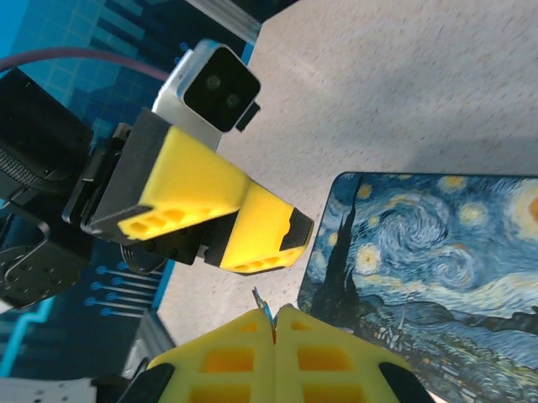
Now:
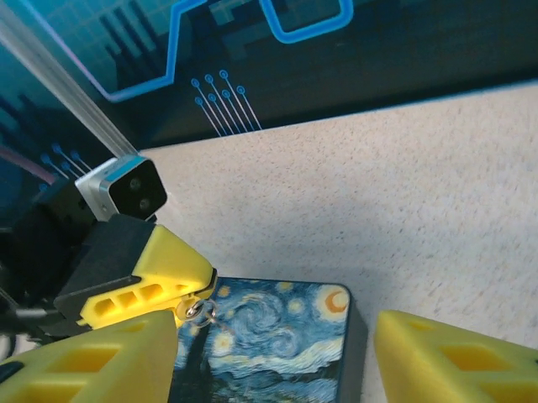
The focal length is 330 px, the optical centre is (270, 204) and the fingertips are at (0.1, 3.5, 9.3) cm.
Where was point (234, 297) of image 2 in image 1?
[379, 199]
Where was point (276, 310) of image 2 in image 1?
[441, 218]
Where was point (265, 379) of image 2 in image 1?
[426, 314]
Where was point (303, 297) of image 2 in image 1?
[485, 200]
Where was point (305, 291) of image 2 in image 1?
[490, 191]
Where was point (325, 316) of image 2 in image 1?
[530, 232]
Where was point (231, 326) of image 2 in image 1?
[377, 237]
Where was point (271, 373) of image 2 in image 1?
[434, 306]
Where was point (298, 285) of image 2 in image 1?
[477, 180]
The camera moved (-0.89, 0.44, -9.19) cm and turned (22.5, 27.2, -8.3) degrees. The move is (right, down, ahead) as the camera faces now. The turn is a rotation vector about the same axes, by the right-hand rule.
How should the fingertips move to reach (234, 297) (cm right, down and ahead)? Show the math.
Match in image 1: (379, 199)
Lens distortion: small
Without the rotation = (379, 199) rotated by (-22.5, -27.2, 8.3) degrees = (208, 340)
Disparity in y = 340 − 297 = 43 px
Pixels from centre = 340 − 204 = 136 px
Depth = (focal length × move down − pixels from centre × move ahead) / disparity = (330 × 0.44 − 136 × (-9.19)) / 43 = (145.2 − (-1249.84)) / 43 = 1395.04 / 43 = 32.4 cm
Right of the camera = (x − centre x) × depth / focal length = (234 − 270) × 32.4 / 330 = -3.5 cm
Down from the camera = (y − centre y) × depth / focal length = (297 − 204) × 32.4 / 330 = 9.1 cm
Offset = (right, down, depth) − fingertips = (-3.5, 9.1, 32.4) − (0.1, 3.5, 9.3) = (-3.6, 5.6, 23.1) cm
Between the fingers? no
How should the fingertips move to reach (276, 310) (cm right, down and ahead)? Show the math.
Match in image 1: (441, 218)
Lens distortion: small
Without the rotation = (441, 218) rotated by (-22.5, -27.2, 8.3) degrees = (265, 363)
Disparity in y = 363 − 310 = 53 px
Pixels from centre = 363 − 204 = 159 px
Depth = (focal length × move down − pixels from centre × move ahead) / disparity = (330 × 0.44 − 159 × (-9.19)) / 53 = (145.2 − (-1461.21)) / 53 = 1606.41 / 53 = 30.3 cm
Right of the camera = (x − centre x) × depth / focal length = (276 − 270) × 30.3 / 330 = 0.6 cm
Down from the camera = (y − centre y) × depth / focal length = (310 − 204) × 30.3 / 330 = 9.7 cm
Offset = (right, down, depth) − fingertips = (0.6, 9.7, 30.3) − (0.1, 3.5, 9.3) = (0.5, 6.2, 21.0) cm
Between the fingers? no
